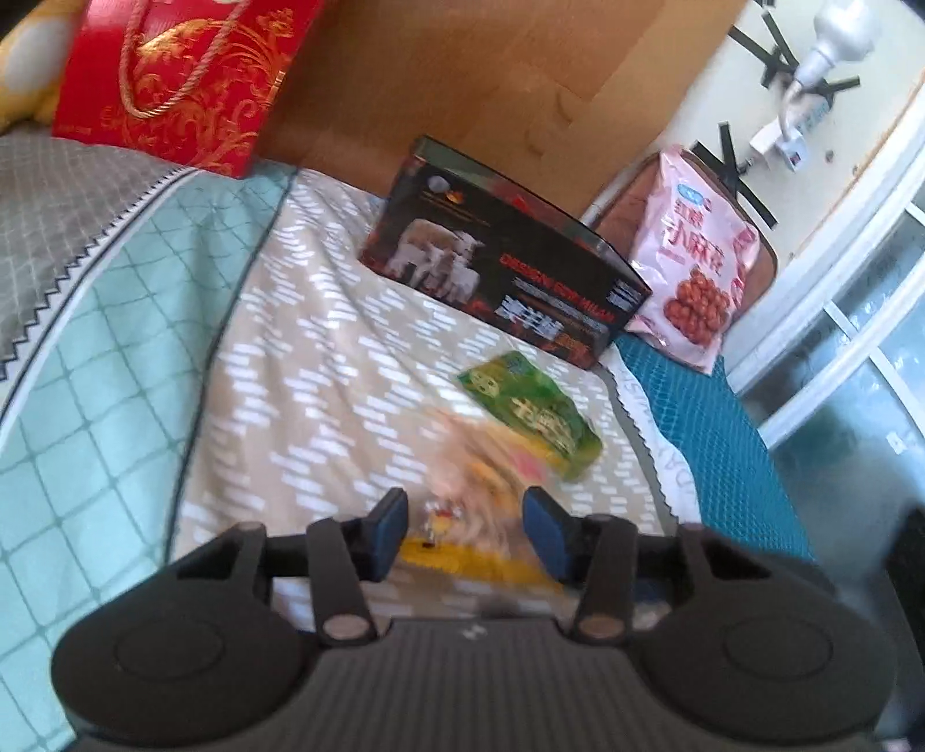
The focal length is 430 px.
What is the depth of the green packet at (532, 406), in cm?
25.4
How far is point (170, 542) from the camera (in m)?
0.098
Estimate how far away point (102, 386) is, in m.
0.113
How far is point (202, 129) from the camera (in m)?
0.232
